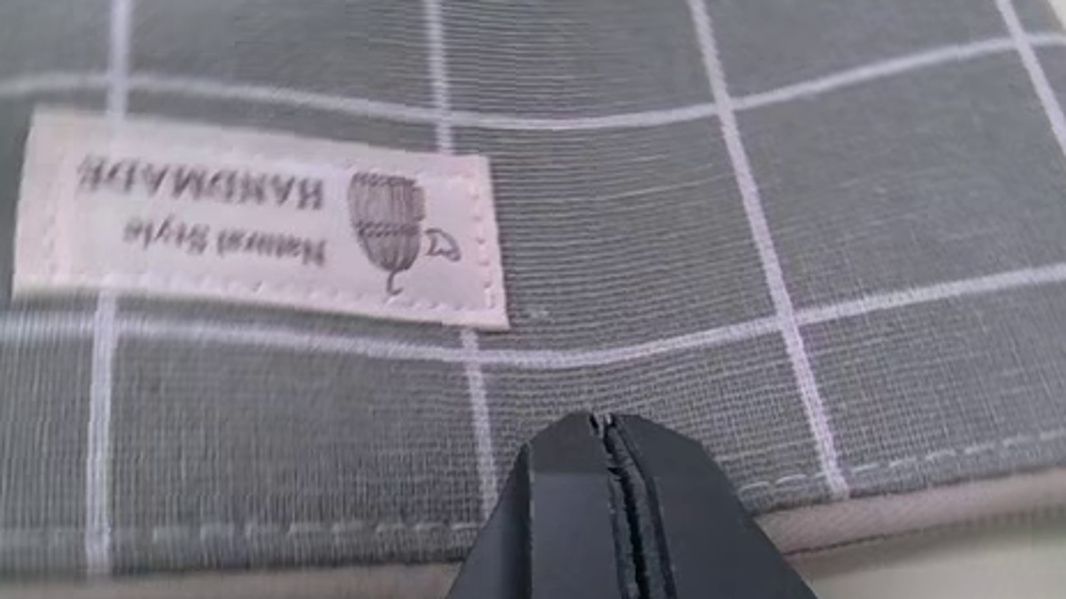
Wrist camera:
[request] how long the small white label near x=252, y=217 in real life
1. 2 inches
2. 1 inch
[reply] 1
